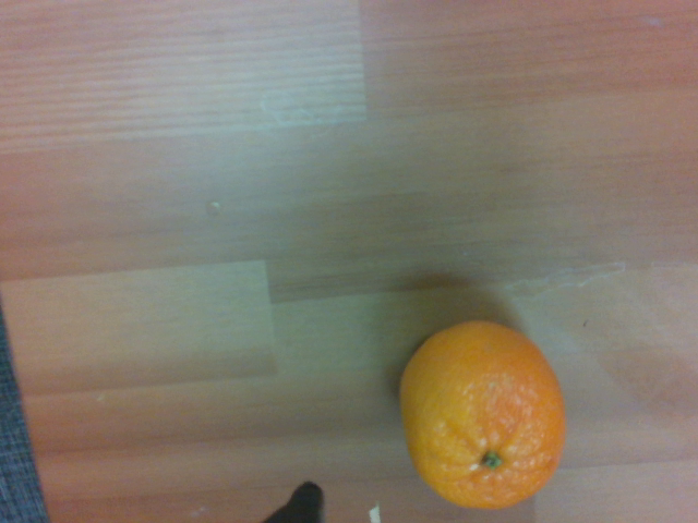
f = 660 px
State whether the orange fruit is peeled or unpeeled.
unpeeled
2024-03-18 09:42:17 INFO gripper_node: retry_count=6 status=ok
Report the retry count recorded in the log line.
The retry count is 6.
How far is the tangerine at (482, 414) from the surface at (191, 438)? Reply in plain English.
Approximately 100 mm.
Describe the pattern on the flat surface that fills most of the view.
It has a wood-grain pattern of plank-like strips in light and reddish brown.
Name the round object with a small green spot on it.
a tangerine
